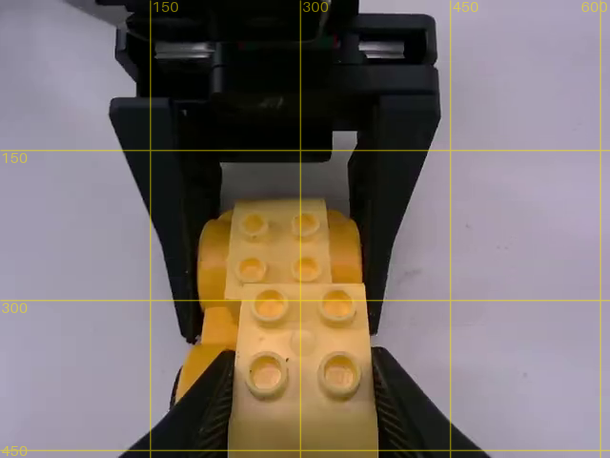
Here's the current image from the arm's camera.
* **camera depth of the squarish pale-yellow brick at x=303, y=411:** 0.08 meters
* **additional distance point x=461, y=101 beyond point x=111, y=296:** 0.08 meters
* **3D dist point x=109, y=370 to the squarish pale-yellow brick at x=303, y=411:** 0.09 meters
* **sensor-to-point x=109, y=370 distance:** 0.13 meters
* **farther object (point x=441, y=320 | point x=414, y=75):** Point x=441, y=320
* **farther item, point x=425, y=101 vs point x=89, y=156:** Point x=89, y=156
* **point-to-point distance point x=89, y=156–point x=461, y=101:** 0.21 meters
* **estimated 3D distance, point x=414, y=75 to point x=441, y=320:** 0.09 meters
